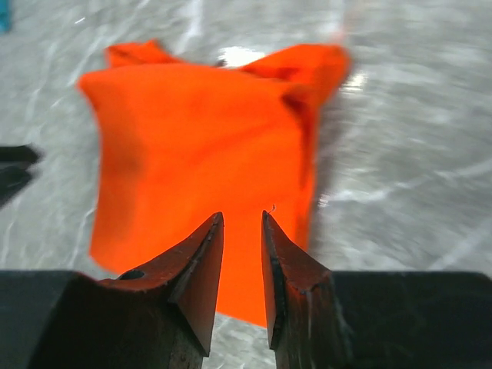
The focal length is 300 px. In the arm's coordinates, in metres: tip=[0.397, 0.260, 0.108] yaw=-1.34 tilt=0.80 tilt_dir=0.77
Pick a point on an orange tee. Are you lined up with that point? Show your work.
Orange tee: pixel (202, 140)
Where the gripper would land if lowered vertically: (289, 192)
Offset right in the image ≈ -0.067 m
Offset up in the image ≈ 0.033 m
Image right, in the arm's axes = (cos(yaw), sin(yaw)) = (cos(-1.34), sin(-1.34)) = (0.229, -0.973)
Image up, in the arm's axes = (-sin(yaw), cos(yaw)) = (0.973, 0.229)
Move = offset right × image right + offset up × image up = -0.067 × (0.229, -0.973) + 0.033 × (0.973, 0.229) = (0.017, 0.073) m
Target = tip + move = (0.397, 0.260) + (0.017, 0.073) = (0.414, 0.333) m
Distance to move = √(0.017² + 0.073²) = 0.075 m
Lined up (within 0.02 m)? 0.075 ≥ 0.02, so no
